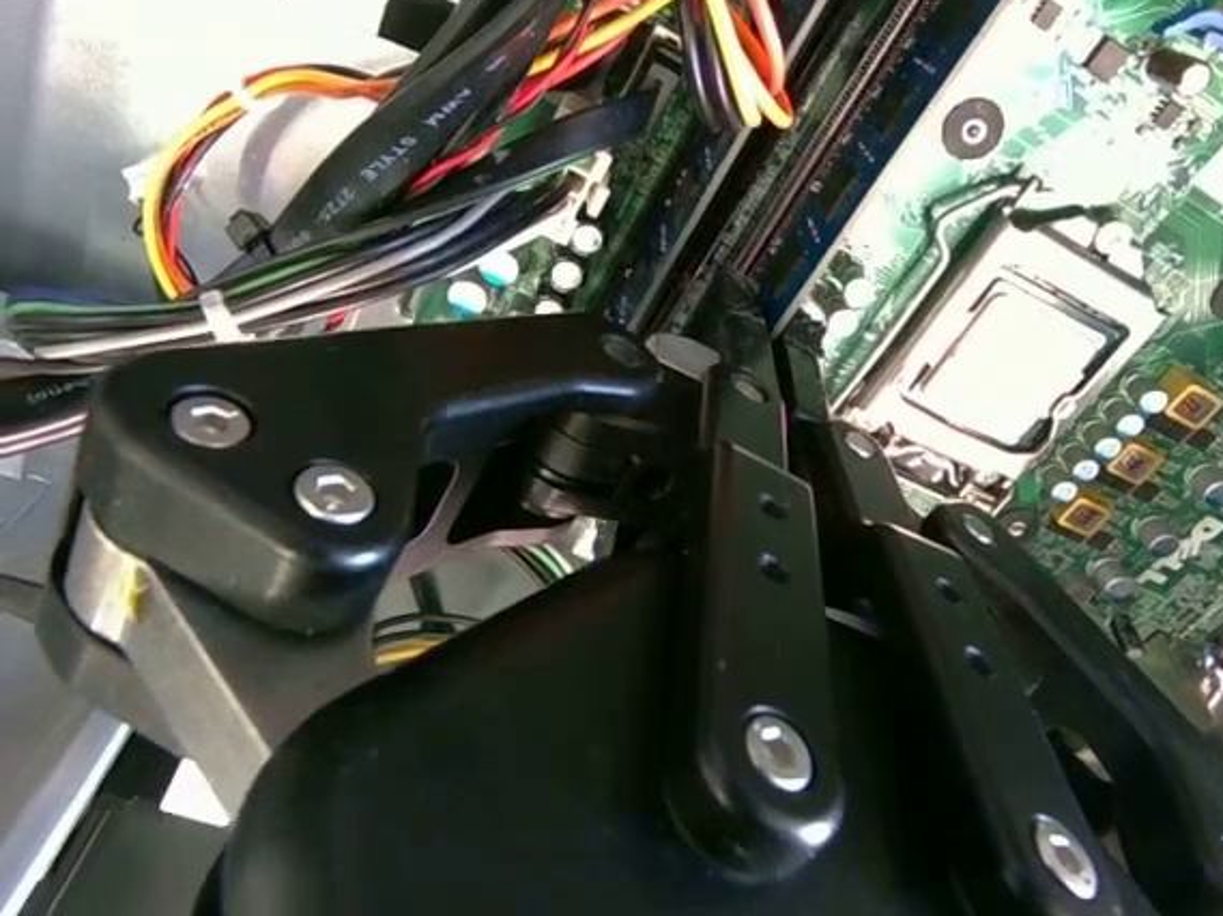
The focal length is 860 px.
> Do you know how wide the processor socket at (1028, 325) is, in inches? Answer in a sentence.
The width of the processor socket at (1028, 325) is 2 inches.
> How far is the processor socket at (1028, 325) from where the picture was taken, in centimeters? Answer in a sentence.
In camera coordinates, the processor socket at (1028, 325) has a depth of 18 centimeters.
